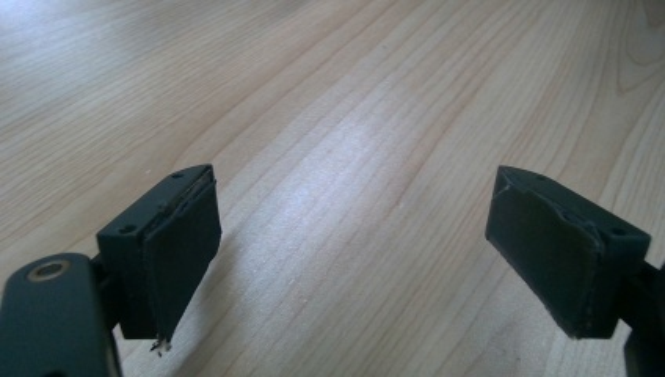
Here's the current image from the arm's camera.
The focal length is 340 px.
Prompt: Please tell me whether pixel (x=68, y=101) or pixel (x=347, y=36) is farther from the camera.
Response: Pixel (x=347, y=36) lies farther out.

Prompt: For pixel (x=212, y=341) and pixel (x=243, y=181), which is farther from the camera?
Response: Pixel (x=243, y=181) sits farther back.

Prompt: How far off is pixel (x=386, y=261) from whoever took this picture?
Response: Around 12 centimeters.

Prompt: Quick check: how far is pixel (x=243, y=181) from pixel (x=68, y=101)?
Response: That's roughly 8 centimeters.

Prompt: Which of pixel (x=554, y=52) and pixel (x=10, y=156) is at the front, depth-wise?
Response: Pixel (x=10, y=156).

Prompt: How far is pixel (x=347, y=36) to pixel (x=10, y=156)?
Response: Around 15 centimeters.

